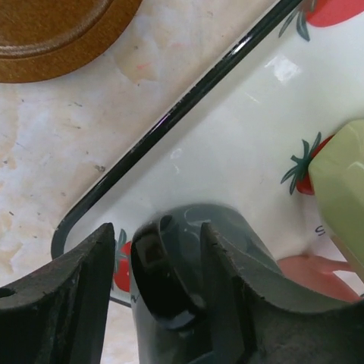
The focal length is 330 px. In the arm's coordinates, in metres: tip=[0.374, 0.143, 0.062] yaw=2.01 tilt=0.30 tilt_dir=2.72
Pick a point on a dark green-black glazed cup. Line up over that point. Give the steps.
Dark green-black glazed cup: at (169, 280)
Where the gripper would land: (141, 177)
Gap right in the image ≈ 0.003 m
Gap up in the image ≈ -0.016 m
Image right, in the arm's axes = (cos(yaw), sin(yaw)) = (cos(2.01), sin(2.01)) = (-0.425, 0.905)
Image up, in the arm's axes = (-sin(yaw), cos(yaw)) = (-0.905, -0.425)
Move = gap right · image right + gap up · image up = 0.003 · (-0.425, 0.905) + (-0.016) · (-0.905, -0.425) = (0.013, 0.010) m
Target = tip + move = (0.374, 0.143) + (0.013, 0.010) = (0.387, 0.153) m
Distance to move = √(0.013² + 0.010²) = 0.016 m
Already lined up (within 0.02 m)? 0.016 < 0.02, so yes
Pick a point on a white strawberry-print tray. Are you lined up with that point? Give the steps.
White strawberry-print tray: at (169, 121)
Where the gripper would land: (141, 177)
Gap right in the image ≈ 0.012 m
Gap up in the image ≈ 0.040 m
Image right, in the arm's axes = (cos(yaw), sin(yaw)) = (cos(2.01), sin(2.01)) = (-0.425, 0.905)
Image up, in the arm's axes = (-sin(yaw), cos(yaw)) = (-0.905, -0.425)
Move = gap right · image right + gap up · image up = 0.012 · (-0.425, 0.905) + 0.040 · (-0.905, -0.425) = (-0.041, -0.006) m
Target = tip + move = (0.374, 0.143) + (-0.041, -0.006) = (0.333, 0.137) m
Distance to move = √((-0.041)² + (-0.006)²) = 0.041 m
Lined up (within 0.02 m)? 0.041 ≥ 0.02, so no
